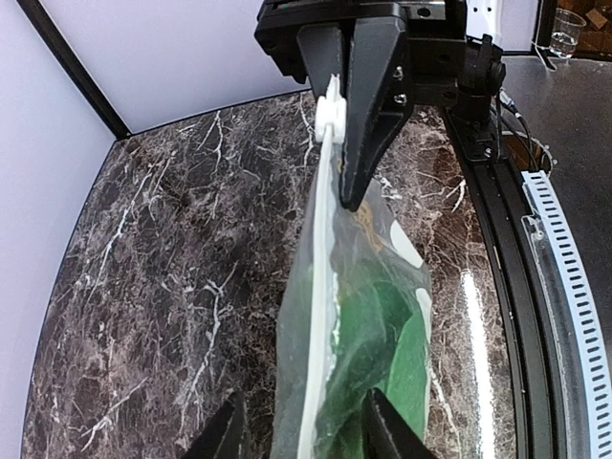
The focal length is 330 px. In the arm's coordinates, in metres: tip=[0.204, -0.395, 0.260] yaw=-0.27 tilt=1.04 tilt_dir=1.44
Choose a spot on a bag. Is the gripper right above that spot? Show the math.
Bag: pixel (354, 327)
Spot straight below the gripper: (305, 404)
Offset right in the picture ≈ 0.017 m
Offset up in the picture ≈ 0.023 m
Picture right, in the arm's axes = (cos(yaw), sin(yaw)) = (cos(-0.27), sin(-0.27)) = (0.964, -0.267)
Picture up, in the arm's axes = (-sin(yaw), cos(yaw)) = (0.267, 0.964)
Move = offset right · picture right + offset up · picture up = 0.017 · (0.964, -0.267) + 0.023 · (0.267, 0.964) = (0.023, 0.018) m
Target = tip + move = (0.204, -0.395) + (0.023, 0.018) = (0.227, -0.377) m
Distance to move = √(0.023² + 0.018²) = 0.029 m
Lined up (within 0.02 m)? 0.029 ≥ 0.02, so no
